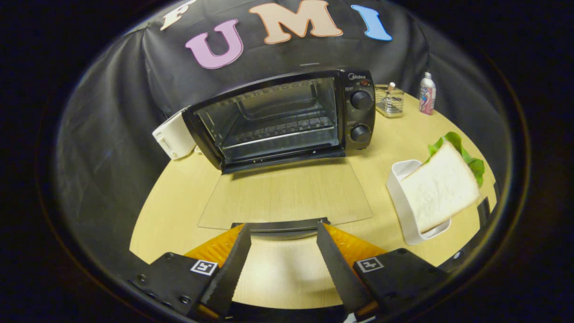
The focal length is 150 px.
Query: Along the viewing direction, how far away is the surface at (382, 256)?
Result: Approximately 0.063 meters.
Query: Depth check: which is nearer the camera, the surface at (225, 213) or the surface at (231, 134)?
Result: The surface at (225, 213).
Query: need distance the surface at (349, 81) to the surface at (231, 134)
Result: My estimate is 0.279 meters.
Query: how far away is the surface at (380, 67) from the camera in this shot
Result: Close to 0.521 meters.
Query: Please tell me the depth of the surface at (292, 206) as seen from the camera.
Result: Around 0.252 meters.
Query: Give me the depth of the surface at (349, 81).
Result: Somewhere near 0.195 meters.
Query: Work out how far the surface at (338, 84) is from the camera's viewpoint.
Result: The surface at (338, 84) sits about 0.203 meters away.
